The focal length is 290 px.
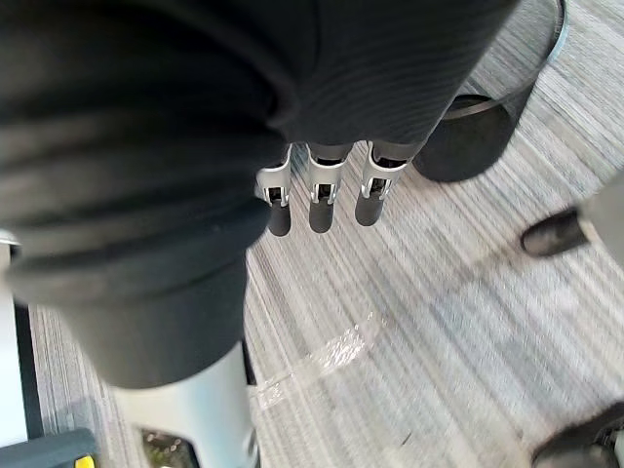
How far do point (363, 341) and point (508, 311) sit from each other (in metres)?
0.26

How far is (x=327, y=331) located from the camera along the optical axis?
2.069 ft

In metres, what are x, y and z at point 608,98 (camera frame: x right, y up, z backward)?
(0.499, 0.243, -0.465)

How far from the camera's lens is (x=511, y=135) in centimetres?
51.9

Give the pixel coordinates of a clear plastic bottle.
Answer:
[322, 355]

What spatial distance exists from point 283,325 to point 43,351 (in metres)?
1.06

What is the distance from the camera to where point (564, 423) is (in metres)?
0.44

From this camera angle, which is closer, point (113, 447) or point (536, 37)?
point (536, 37)

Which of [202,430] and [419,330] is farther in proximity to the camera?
[419,330]

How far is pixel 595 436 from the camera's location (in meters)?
0.42

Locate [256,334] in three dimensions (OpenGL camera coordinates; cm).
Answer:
(-11.5, -21.4, -71.4)

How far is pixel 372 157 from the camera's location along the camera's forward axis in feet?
0.40

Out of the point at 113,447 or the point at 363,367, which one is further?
the point at 113,447

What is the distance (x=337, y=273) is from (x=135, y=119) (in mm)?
607

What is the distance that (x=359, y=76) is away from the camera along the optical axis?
61 mm

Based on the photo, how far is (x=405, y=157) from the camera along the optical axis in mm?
112

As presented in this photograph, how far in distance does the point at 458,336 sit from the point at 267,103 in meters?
0.57

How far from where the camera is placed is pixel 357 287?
614 millimetres
